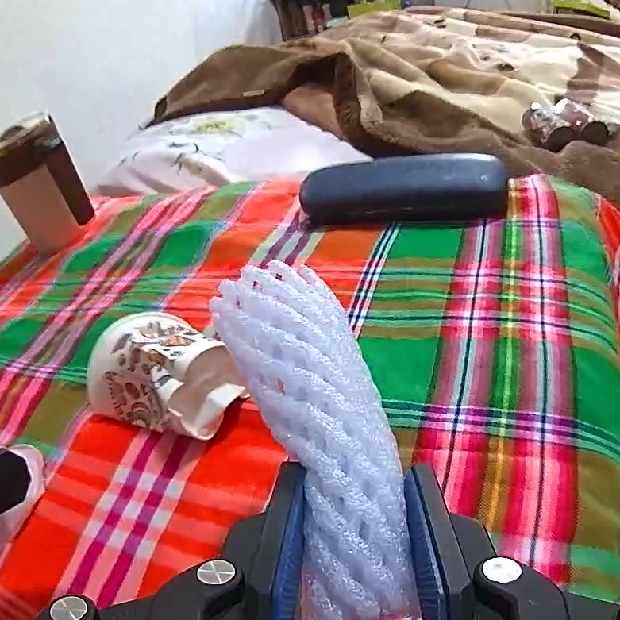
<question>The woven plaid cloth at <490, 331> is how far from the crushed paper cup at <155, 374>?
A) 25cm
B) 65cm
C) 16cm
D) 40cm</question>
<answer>C) 16cm</answer>
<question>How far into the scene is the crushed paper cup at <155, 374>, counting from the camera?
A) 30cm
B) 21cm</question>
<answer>B) 21cm</answer>
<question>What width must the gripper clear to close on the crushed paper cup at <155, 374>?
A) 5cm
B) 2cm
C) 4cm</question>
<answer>A) 5cm</answer>
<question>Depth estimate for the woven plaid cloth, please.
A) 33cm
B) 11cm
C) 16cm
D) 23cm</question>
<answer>D) 23cm</answer>
